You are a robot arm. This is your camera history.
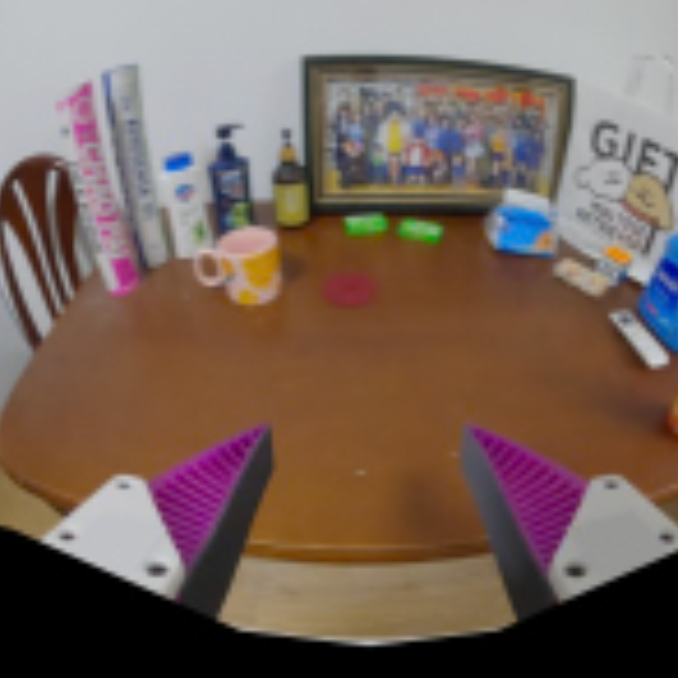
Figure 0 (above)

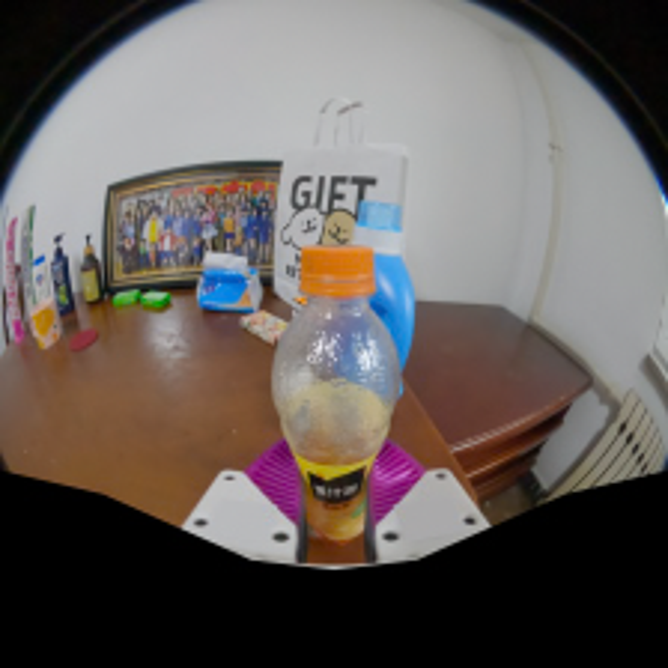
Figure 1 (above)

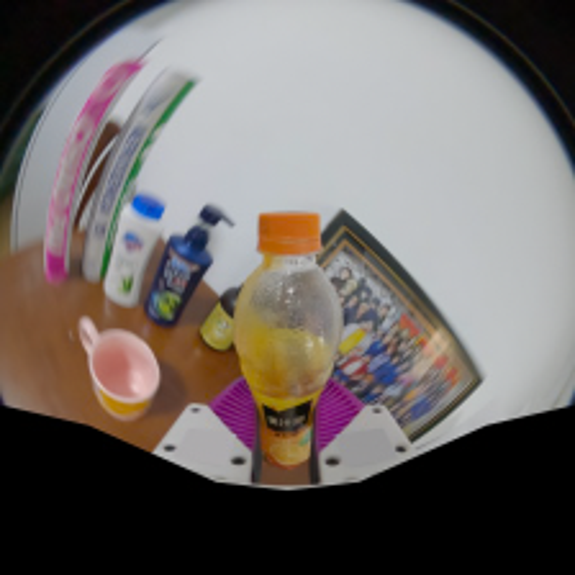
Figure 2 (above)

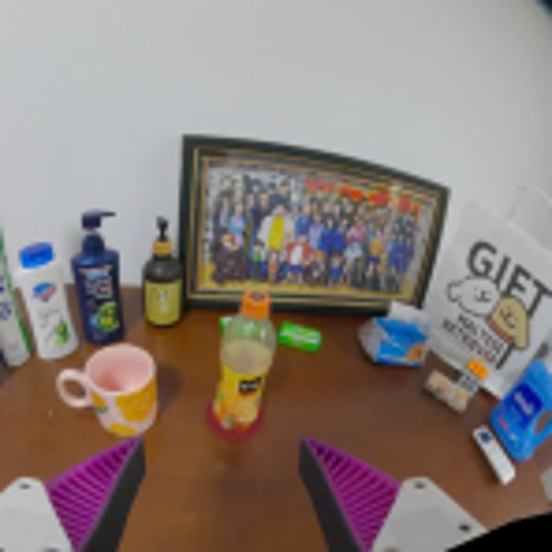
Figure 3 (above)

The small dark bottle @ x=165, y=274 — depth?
54.3cm.
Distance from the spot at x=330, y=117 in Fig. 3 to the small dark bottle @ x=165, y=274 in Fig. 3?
46.2cm.
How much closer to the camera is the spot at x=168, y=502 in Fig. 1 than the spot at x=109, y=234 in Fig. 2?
11.5cm.
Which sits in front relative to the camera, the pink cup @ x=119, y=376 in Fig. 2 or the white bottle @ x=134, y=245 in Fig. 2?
The pink cup.
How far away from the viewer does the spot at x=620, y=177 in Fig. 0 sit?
59.7cm.
